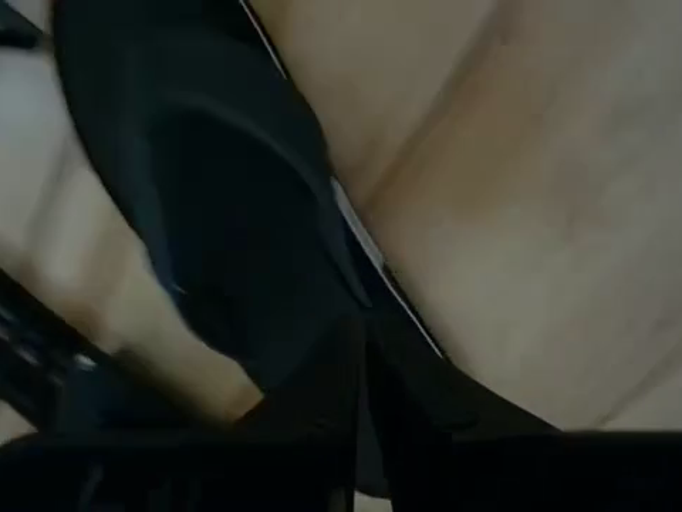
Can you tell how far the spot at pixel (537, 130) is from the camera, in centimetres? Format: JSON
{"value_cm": 17.6}

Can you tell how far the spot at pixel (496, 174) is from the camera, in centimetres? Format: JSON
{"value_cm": 18.5}

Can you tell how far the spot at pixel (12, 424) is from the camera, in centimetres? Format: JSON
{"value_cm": 32.8}

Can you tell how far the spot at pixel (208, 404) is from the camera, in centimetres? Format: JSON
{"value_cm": 26.5}

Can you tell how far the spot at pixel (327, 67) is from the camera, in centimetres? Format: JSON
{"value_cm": 19.0}

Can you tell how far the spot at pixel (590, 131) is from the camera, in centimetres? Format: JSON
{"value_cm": 17.2}

